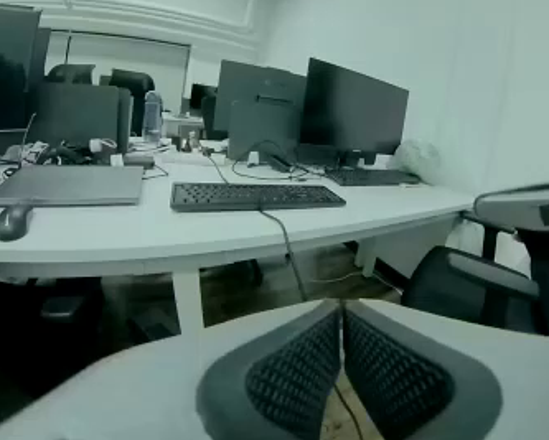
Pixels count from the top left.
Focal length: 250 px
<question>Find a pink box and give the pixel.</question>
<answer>I can't see the pink box here.</answer>
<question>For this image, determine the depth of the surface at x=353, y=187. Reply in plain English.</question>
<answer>It's about 34.7 inches away.</answer>
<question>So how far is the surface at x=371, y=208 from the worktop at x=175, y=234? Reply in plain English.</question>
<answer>Estimated: 20.3 inches.</answer>
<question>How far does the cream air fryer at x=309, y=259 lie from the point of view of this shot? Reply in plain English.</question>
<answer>I don't see any cream air fryer in this image.</answer>
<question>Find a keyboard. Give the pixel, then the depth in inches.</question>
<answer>x=259, y=196, 24.3 inches</answer>
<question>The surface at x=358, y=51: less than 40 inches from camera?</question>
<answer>no</answer>
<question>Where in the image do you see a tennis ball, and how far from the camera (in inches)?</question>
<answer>I can't spot any tennis ball.</answer>
